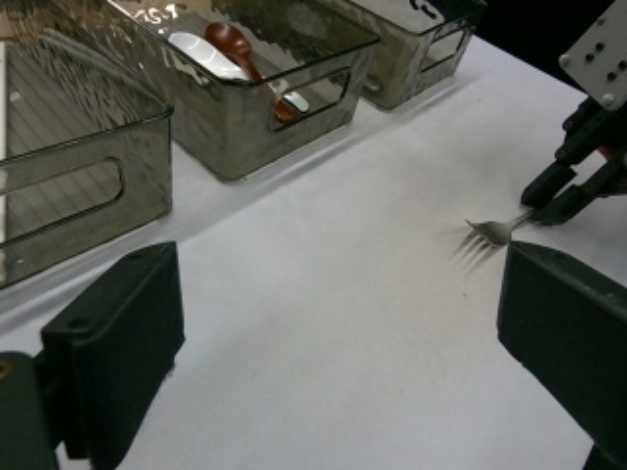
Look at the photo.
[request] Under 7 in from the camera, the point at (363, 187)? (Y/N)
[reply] N
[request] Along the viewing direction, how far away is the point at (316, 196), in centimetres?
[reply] 31 cm
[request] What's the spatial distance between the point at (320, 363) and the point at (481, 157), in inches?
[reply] 10 in
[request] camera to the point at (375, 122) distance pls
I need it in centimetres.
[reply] 39 cm
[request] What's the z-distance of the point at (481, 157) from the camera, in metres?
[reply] 0.39 m
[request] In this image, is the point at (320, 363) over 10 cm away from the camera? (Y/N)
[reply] Y
